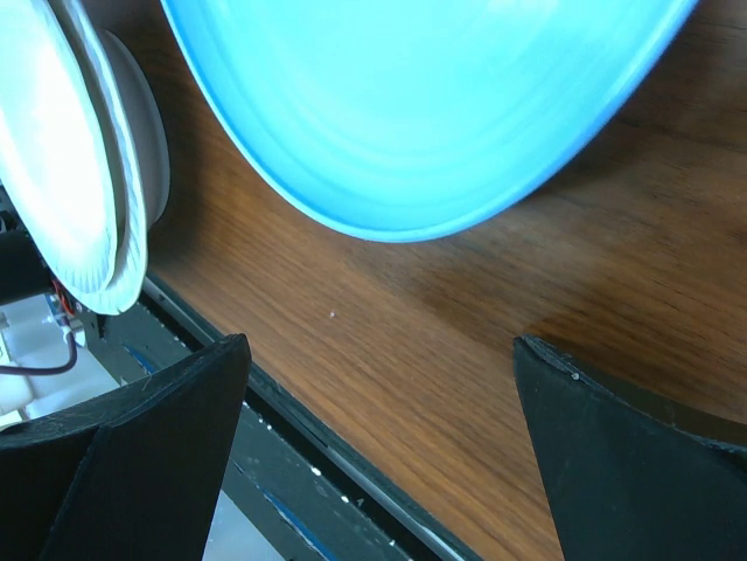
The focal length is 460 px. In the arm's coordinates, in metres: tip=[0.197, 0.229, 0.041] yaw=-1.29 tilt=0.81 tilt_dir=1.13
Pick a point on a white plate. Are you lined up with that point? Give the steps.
White plate: at (55, 178)
Where the gripper would land, going straight down: (434, 310)
Error right in the image ≈ -0.262 m
Error up in the image ≈ 0.031 m
Image right, in the arm's axes = (cos(yaw), sin(yaw)) = (cos(-1.29), sin(-1.29)) = (0.277, -0.961)
Image up, in the arm's axes = (-sin(yaw), cos(yaw)) = (0.961, 0.277)
Move = error right · image right + error up · image up = -0.262 · (0.277, -0.961) + 0.031 · (0.961, 0.277) = (-0.043, 0.260) m
Goal = tip + move = (0.197, 0.229) + (-0.043, 0.260) = (0.154, 0.489) m
Distance to move = √((-0.043)² + 0.260²) = 0.264 m
Lined up (within 0.02 m)? 0.264 ≥ 0.02, so no
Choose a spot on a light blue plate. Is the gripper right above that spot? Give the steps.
Light blue plate: at (403, 119)
Where the gripper would land, going straight down: (434, 310)
Error right in the image ≈ -0.007 m
Error up in the image ≈ 0.067 m
Image right, in the arm's axes = (cos(yaw), sin(yaw)) = (cos(-1.29), sin(-1.29)) = (0.277, -0.961)
Image up, in the arm's axes = (-sin(yaw), cos(yaw)) = (0.961, 0.277)
Move = error right · image right + error up · image up = -0.007 · (0.277, -0.961) + 0.067 · (0.961, 0.277) = (0.062, 0.025) m
Goal = tip + move = (0.197, 0.229) + (0.062, 0.025) = (0.259, 0.254) m
Distance to move = √(0.062² + 0.025²) = 0.067 m
Lined up (within 0.02 m)? 0.067 ≥ 0.02, so no
